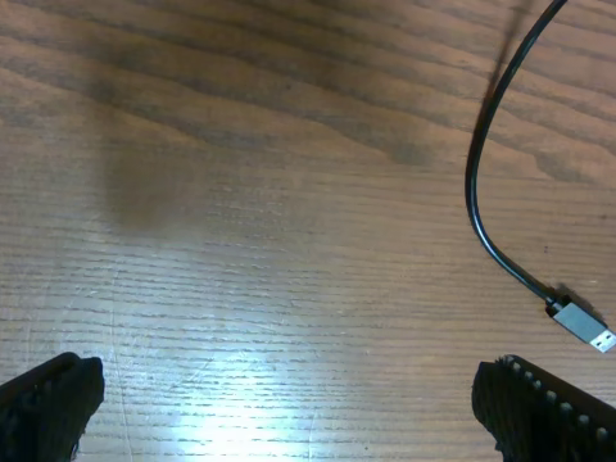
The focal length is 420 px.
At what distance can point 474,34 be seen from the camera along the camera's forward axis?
0.638ft

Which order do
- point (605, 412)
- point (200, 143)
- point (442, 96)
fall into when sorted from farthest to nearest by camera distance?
1. point (442, 96)
2. point (200, 143)
3. point (605, 412)

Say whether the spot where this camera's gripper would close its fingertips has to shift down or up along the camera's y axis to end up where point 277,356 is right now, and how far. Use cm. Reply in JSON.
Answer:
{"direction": "down", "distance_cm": 2.5}

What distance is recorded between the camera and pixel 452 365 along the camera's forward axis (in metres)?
0.218

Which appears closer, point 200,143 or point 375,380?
point 200,143

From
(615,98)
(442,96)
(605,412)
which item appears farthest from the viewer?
(615,98)

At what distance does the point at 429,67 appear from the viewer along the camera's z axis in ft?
0.628

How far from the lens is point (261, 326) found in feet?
0.624

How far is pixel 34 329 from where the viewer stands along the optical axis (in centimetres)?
16.7

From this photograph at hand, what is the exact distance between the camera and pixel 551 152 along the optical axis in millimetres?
213

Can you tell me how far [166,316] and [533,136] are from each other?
7.67 inches

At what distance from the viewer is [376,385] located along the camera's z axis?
0.209 metres

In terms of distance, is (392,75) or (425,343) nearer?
(392,75)

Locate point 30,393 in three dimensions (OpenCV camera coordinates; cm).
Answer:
(-5.0, 2.9, 7.3)

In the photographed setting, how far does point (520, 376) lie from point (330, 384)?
129 mm

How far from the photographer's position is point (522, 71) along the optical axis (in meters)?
0.203

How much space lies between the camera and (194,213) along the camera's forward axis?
0.578 feet

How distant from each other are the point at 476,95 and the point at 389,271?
0.093 metres

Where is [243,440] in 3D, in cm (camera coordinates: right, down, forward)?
(-3.1, 10.0, 19.7)

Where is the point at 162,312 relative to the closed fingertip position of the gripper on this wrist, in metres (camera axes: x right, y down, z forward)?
(-0.059, 0.002, 0.084)

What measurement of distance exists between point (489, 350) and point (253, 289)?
13.0 cm

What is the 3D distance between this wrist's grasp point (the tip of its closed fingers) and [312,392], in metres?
0.115

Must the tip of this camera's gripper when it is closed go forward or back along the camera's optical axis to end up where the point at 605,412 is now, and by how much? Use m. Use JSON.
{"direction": "back", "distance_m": 0.027}

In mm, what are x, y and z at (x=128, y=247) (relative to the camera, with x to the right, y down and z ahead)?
(-75, 7, 172)

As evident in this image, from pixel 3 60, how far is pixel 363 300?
0.588ft

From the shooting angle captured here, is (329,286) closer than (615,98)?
Yes

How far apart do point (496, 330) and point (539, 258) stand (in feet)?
0.144
